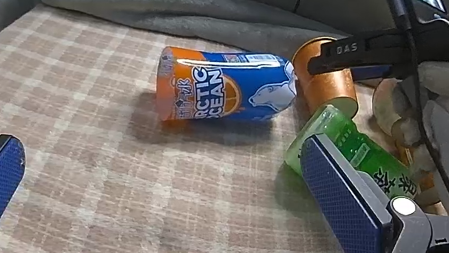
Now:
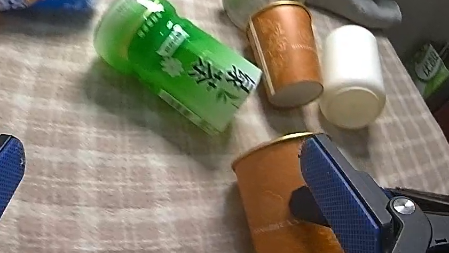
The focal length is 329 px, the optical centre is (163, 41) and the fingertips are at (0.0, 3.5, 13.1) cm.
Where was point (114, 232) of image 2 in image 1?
out of view
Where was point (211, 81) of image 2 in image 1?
[386, 187]
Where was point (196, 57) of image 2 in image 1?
[377, 168]
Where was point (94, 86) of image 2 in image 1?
[282, 193]
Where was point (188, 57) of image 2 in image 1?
[371, 168]
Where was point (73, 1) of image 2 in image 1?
[263, 115]
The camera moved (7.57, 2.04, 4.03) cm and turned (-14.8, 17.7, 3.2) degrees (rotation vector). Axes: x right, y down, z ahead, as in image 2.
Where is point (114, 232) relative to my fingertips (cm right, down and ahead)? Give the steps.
In image 1: out of view, so can't triangulate
Depth by eye ~ 17.3 cm
Right of the camera ~ -3.0 cm
Down from the camera ~ 11.5 cm
From the fingertips = (right, down, depth) - fingertips = (-3.0, 11.5, 17.3) - (0.0, 3.5, 13.1) = (-3.0, 8.0, 4.2) cm
Between the fingers? no
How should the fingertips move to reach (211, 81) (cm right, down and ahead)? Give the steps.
In image 1: (386, 187)
Lens distortion: too large to triangulate
Depth by eye ~ 22.2 cm
Right of the camera = (x - centre x) * depth / focal length = (211 - 163) * 22.2 / 329 = 3.2 cm
Down from the camera = (y - centre y) * depth / focal length = (81 - 41) * 22.2 / 329 = 2.7 cm
From the fingertips = (right, down, depth) - fingertips = (3.2, 2.7, 22.2) - (0.0, 3.5, 13.1) = (3.2, -0.8, 9.1) cm
Between the fingers? no
